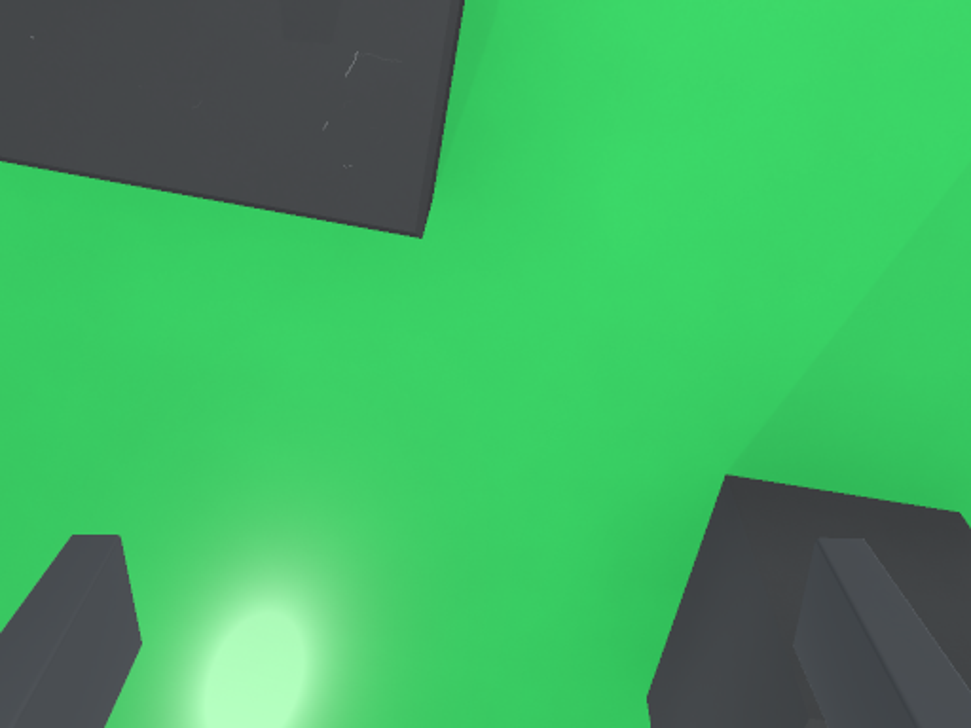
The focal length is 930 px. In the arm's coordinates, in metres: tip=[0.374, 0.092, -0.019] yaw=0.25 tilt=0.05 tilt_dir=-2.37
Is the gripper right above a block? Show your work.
Block: at (761, 592)
Where the gripper would land: (486, 357)
Gap right in the picture ≈ 0.058 m
Gap up in the picture ≈ -0.031 m
Picture right, in the arm's axes = (cos(yaw), sin(yaw)) = (cos(0.25), sin(0.25)) = (0.969, 0.247)
Picture up, in the arm's axes = (-sin(yaw), cos(yaw)) = (-0.247, 0.969)
Move = gap right · picture right + gap up · picture up = 0.058 · (0.969, 0.247) + (-0.031) · (-0.247, 0.969) = (0.064, -0.016) m
New position = tip + move = (0.374, 0.092) + (0.064, -0.016) = (0.438, 0.076) m
Length of the move = √(0.064² + (-0.016)²) = 0.066 m
Lined up (within 0.02 m)? 0.066 ≥ 0.02, so no
